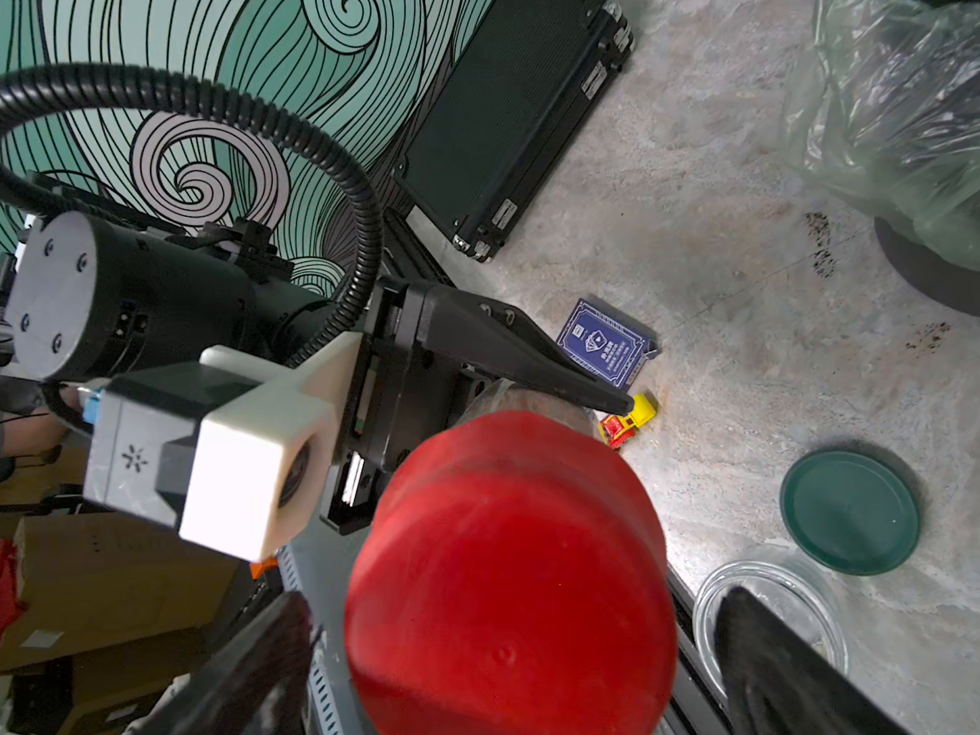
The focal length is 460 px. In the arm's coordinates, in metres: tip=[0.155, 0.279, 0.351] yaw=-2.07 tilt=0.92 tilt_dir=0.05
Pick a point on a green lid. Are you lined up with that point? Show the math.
Green lid: at (850, 509)
Where the gripper would land if lowered straight down: (506, 614)
Error right in the image ≈ 0.069 m
Error up in the image ≈ 0.015 m
Image right, in the arm's axes = (cos(yaw), sin(yaw)) = (cos(-2.07), sin(-2.07)) = (-0.479, -0.878)
Image up, in the arm's axes = (-sin(yaw), cos(yaw)) = (0.878, -0.479)
Move = error right * image right + error up * image up = 0.069 * (-0.479, -0.878) + 0.015 * (0.878, -0.479) = (-0.020, -0.068) m
Goal = tip + move = (0.155, 0.279) + (-0.020, -0.068) = (0.135, 0.211) m
Length of the move = sqrt((-0.020)^2 + (-0.068)^2) = 0.071 m
Lined up (within 0.02 m)? 0.071 >= 0.02, so no
